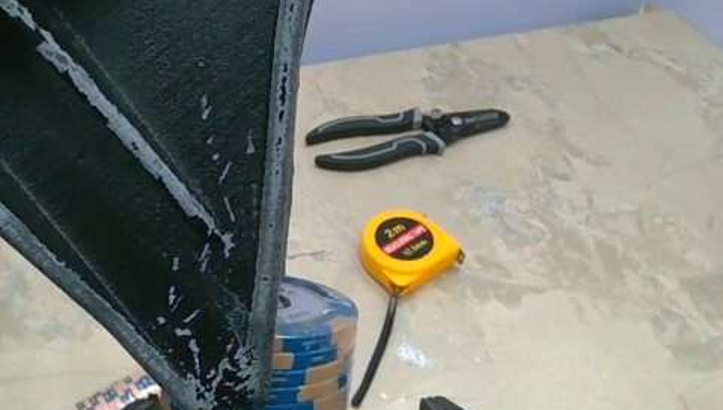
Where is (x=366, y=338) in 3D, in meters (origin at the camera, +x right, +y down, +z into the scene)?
(0.002, 0.084, 0.411)

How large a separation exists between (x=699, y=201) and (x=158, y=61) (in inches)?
20.60

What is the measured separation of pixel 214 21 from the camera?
0.318 feet

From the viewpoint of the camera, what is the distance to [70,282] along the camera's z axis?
0.312 ft

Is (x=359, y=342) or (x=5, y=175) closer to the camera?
(x=5, y=175)

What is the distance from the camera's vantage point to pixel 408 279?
42.8cm

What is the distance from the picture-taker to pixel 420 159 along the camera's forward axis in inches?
21.31

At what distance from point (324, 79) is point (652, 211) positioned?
0.299 metres

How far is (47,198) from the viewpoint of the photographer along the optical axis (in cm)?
9.6

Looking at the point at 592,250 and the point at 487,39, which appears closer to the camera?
the point at 592,250

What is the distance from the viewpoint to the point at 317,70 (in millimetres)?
625

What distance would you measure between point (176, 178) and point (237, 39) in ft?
0.074

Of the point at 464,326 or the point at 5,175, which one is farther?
the point at 464,326

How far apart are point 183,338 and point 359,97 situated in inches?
19.94

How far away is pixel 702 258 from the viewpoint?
1.599 feet

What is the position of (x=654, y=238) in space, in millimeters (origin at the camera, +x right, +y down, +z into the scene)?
(212, 26, 497)

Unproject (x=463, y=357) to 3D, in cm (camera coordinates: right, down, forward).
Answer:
(6.2, 9.5, 40.7)

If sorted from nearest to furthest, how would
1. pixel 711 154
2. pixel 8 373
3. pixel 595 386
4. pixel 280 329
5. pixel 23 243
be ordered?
pixel 23 243 < pixel 280 329 < pixel 8 373 < pixel 595 386 < pixel 711 154

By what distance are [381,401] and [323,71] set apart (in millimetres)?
345

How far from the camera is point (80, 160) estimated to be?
96 mm

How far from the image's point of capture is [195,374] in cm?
10.5

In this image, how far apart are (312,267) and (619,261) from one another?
0.217 m

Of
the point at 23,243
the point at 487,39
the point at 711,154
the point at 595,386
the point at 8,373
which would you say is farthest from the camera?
the point at 487,39
